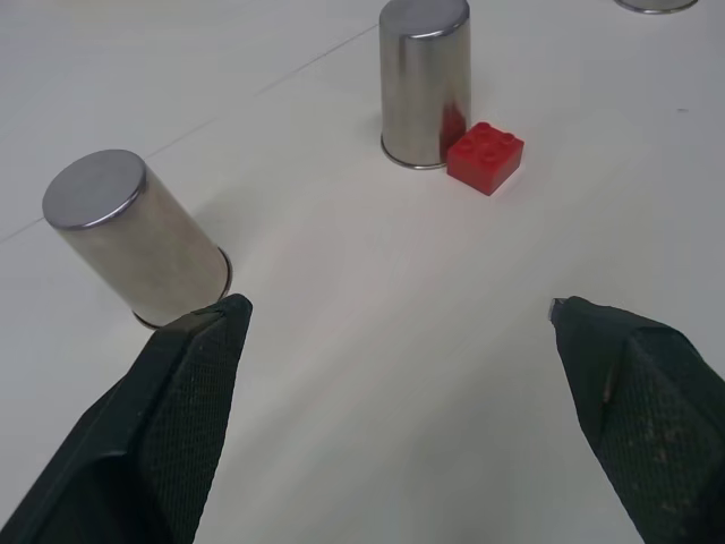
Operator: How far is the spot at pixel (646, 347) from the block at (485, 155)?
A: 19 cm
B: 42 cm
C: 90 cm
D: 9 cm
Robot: A: 19 cm
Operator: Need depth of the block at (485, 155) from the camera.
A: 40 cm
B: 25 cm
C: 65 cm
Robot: B: 25 cm
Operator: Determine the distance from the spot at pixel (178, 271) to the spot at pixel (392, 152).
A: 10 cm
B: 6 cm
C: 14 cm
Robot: C: 14 cm
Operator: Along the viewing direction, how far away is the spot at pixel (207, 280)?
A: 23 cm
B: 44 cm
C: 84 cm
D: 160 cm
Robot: A: 23 cm
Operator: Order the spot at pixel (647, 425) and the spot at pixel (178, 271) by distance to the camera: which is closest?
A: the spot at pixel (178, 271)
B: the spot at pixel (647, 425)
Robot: B: the spot at pixel (647, 425)
